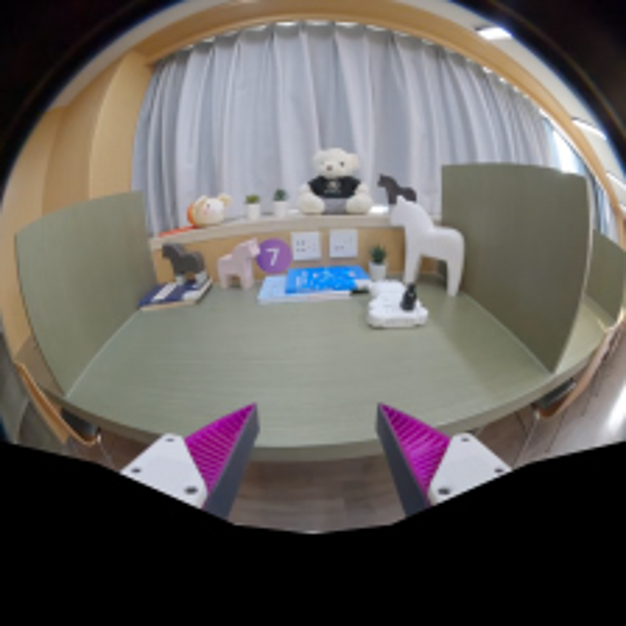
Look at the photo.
Tell me how far into the scene the white plush toy near (x=336, y=180) sits, measured from the camera.
A) 72.7 centimeters
B) 38.3 centimeters
A
Tell me how far into the scene the white power strip near (x=401, y=314) sits, measured from the camera.
A) 48.4 centimeters
B) 83.6 centimeters
A
Tell me how far into the scene the blue box near (x=314, y=283) sits, measured from the camera.
A) 66.9 centimeters
B) 41.3 centimeters
A
Tell me how far into the scene the olive-green table mat near (x=294, y=364) sits, measured from the camera.
A) 41.6 centimeters
B) 10.9 centimeters
C) 26.6 centimeters
D) 17.0 centimeters
A
Tell me how far into the scene the spot at (x=230, y=353) sits, measured from the camera.
A) 66.7 centimeters
B) 45.0 centimeters
C) 30.4 centimeters
D) 98.8 centimeters
B
Tell me how far into the scene the spot at (x=138, y=431) sits, measured from the camera.
A) 104.3 centimeters
B) 53.5 centimeters
C) 27.4 centimeters
D) 14.1 centimeters
C
